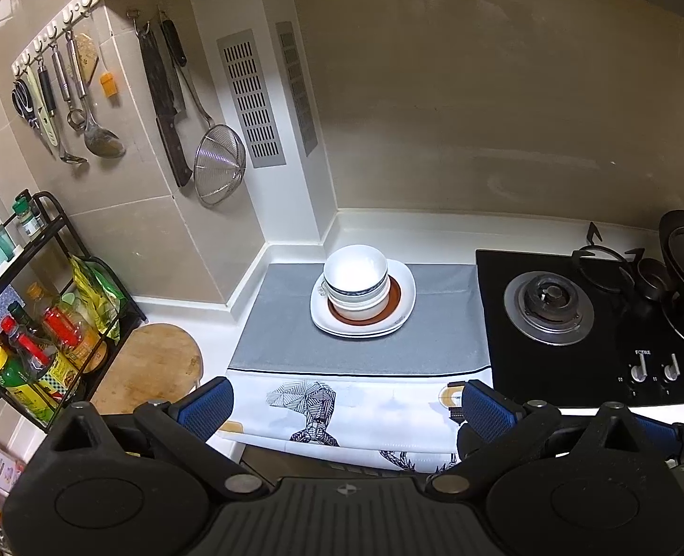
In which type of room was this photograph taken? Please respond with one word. Kitchen
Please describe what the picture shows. The picture shows a kitchen counter with stacked bowls and plates on a cloth, a gas hob to the right, a rack of bottles and a round wooden board to the left, and utensils hanging on the wall.
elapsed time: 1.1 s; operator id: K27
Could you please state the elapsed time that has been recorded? 1.1 seconds
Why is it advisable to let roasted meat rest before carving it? Resting allows the meat to retain more of its juices when it is carved.
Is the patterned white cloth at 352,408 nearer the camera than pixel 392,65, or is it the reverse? patterned white cloth at 352,408
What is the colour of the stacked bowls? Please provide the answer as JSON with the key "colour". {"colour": "white"}
